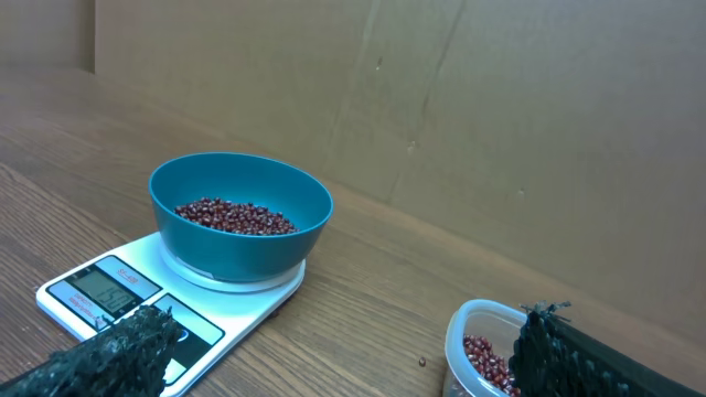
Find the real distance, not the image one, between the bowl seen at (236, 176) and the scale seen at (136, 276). 5.8 inches
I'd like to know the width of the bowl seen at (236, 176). 6.0 inches
